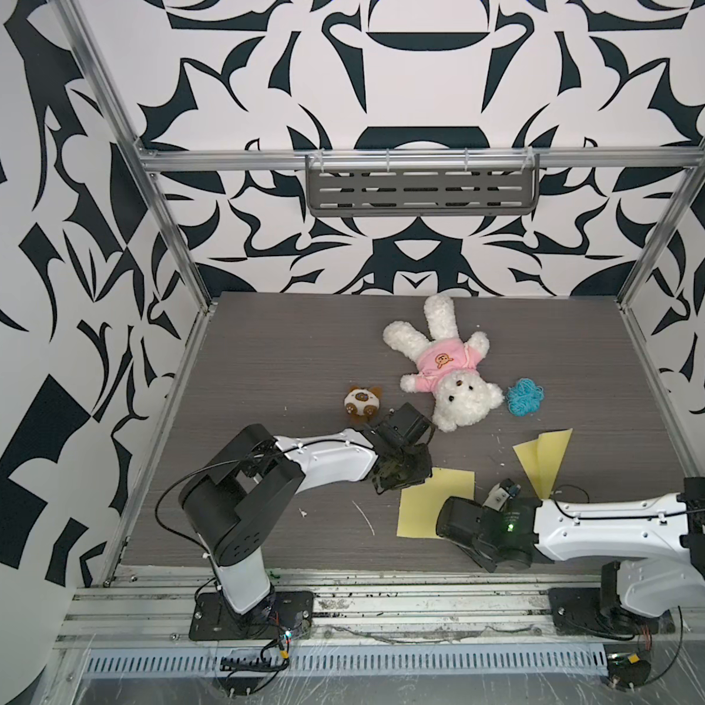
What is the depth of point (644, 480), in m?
0.917
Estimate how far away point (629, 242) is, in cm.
114.5
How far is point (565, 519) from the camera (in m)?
0.550
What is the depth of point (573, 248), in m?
1.150
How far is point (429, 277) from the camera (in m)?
1.217
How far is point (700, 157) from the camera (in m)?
0.936
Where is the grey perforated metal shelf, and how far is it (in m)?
(383, 183), 0.947 m
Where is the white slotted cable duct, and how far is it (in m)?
(454, 658), 0.717 m
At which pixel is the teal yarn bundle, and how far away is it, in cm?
(524, 399), 100.0 cm
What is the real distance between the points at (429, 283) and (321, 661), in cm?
87.6
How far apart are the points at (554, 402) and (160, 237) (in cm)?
100.5
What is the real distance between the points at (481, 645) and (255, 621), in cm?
36.3
